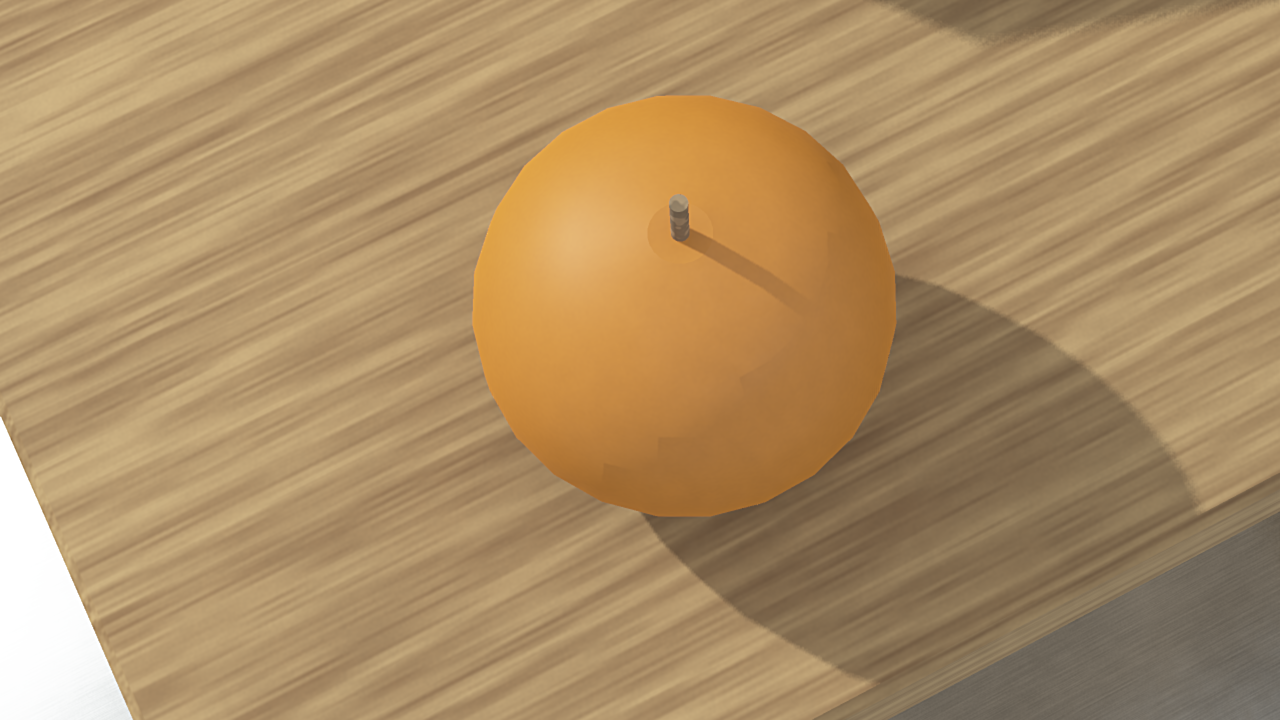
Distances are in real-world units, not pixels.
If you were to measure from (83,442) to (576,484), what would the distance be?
85 millimetres

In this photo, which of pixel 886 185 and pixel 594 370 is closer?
pixel 594 370

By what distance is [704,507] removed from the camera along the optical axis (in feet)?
1.005

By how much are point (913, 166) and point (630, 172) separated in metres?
0.074

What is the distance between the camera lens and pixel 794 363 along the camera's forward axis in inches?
11.49

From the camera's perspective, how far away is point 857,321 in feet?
0.976

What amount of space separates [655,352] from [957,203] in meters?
0.083

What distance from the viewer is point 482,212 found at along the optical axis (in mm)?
354

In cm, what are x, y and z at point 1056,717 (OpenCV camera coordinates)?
(20.0, 17.2, 104.6)

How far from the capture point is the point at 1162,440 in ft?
1.106

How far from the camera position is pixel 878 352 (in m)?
0.304

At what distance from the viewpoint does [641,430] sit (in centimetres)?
29.3

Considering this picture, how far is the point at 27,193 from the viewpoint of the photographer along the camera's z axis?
1.174ft

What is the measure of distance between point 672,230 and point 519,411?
36 mm

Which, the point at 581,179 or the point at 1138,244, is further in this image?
the point at 1138,244

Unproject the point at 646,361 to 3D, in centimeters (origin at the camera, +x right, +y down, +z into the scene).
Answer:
(0.1, 0.0, 28.9)

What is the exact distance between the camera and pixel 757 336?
0.289m

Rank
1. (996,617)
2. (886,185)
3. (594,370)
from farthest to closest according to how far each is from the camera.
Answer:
(886,185) → (996,617) → (594,370)

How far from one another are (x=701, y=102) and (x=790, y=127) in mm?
13

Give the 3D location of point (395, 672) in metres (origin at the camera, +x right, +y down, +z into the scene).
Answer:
(-0.037, 0.047, 0.330)

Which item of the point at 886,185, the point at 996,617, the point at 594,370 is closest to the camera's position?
the point at 594,370

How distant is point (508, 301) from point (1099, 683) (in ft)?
2.645

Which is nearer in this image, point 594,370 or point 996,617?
point 594,370
